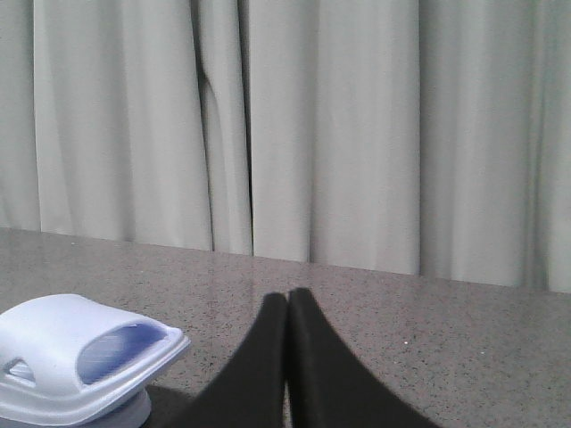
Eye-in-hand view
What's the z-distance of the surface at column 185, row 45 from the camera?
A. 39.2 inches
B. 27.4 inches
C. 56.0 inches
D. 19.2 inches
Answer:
B
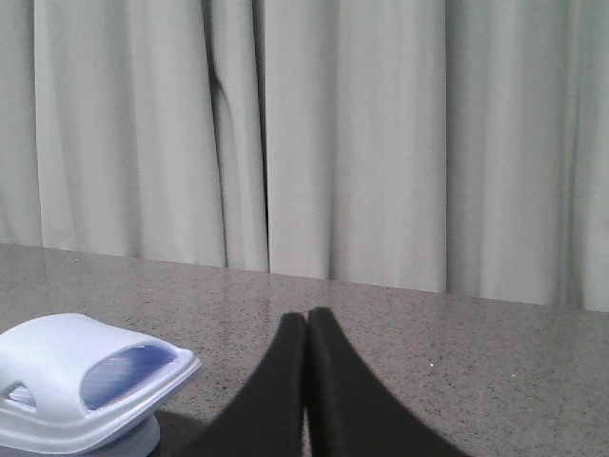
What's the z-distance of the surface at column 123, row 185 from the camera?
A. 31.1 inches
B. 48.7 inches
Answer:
A
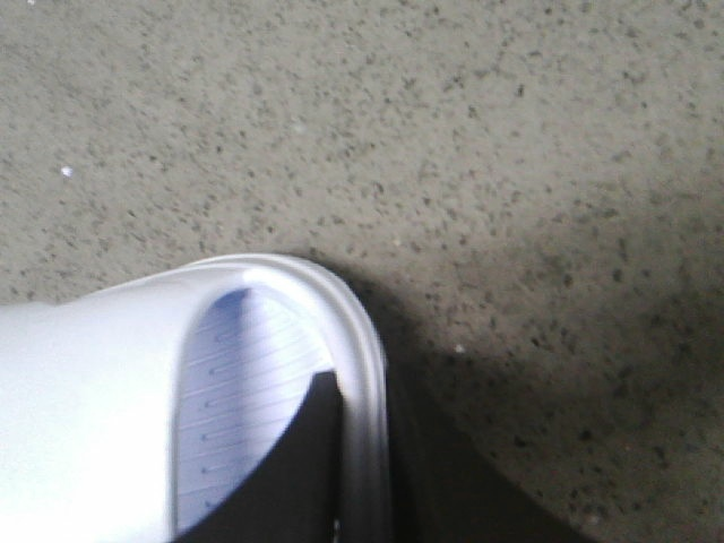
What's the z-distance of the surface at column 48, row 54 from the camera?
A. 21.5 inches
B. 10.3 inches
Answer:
B
